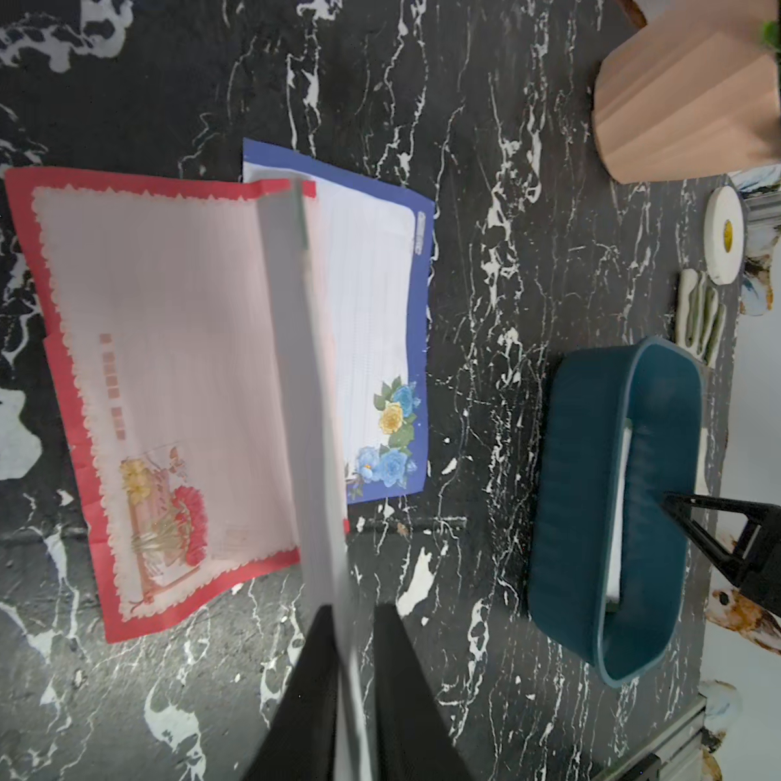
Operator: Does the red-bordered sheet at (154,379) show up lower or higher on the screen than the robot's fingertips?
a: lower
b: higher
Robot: b
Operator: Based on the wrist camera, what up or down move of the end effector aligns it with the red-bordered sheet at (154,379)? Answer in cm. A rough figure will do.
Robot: Up 1cm.
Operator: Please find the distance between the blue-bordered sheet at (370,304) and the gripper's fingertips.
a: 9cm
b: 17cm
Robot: b
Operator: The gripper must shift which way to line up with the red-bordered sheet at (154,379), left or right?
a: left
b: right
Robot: a
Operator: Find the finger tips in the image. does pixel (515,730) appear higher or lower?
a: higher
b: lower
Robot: b
